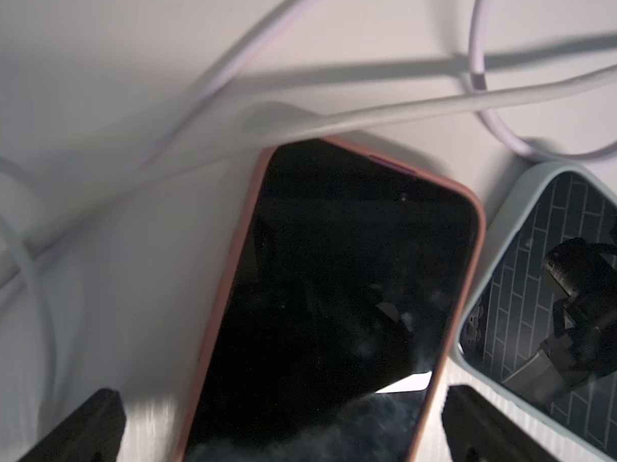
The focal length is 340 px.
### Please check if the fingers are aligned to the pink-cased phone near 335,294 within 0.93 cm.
no

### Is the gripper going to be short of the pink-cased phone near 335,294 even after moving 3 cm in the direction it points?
no

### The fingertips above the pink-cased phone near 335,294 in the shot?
no

